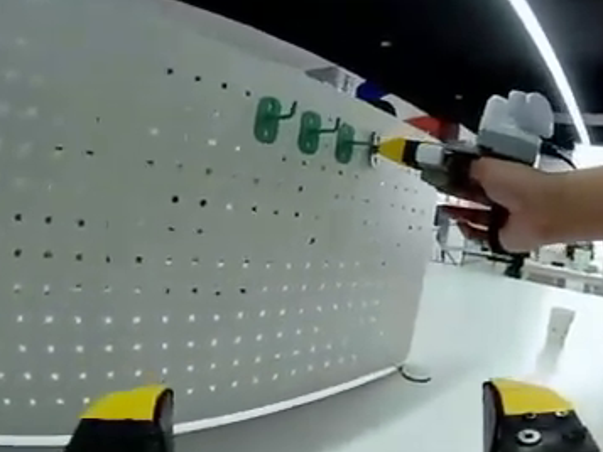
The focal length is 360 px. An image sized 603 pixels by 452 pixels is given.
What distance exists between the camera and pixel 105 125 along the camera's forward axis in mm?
235

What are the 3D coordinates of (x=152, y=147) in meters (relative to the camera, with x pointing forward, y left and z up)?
(0.263, 0.119, 0.062)

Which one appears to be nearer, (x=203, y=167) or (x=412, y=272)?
(x=203, y=167)

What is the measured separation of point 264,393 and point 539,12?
3.359 meters

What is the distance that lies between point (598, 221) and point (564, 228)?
32 mm

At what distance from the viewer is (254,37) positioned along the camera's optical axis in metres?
2.903

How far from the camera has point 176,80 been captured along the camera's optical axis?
26.3cm

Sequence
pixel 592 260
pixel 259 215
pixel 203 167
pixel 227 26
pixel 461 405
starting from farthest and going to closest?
pixel 592 260 > pixel 227 26 > pixel 461 405 > pixel 259 215 > pixel 203 167

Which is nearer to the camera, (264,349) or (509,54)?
(264,349)

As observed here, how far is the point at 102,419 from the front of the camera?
7.6 cm

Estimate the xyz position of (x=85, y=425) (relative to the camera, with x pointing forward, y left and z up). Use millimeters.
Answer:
(72, 59, -53)

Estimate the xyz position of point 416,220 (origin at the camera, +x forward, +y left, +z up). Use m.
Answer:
(0.499, -0.166, 0.008)

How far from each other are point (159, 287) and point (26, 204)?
131 mm

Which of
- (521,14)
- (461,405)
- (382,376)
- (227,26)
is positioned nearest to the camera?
(461,405)

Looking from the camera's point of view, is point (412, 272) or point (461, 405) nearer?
point (461, 405)

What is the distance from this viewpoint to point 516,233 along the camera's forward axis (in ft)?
0.925

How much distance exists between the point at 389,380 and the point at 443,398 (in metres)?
0.089

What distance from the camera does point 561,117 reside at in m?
3.841

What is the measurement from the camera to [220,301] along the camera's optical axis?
0.321 metres

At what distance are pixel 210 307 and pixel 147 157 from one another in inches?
5.67

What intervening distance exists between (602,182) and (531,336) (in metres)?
0.683

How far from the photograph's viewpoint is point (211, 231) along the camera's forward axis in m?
0.307

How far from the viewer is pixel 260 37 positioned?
2945mm
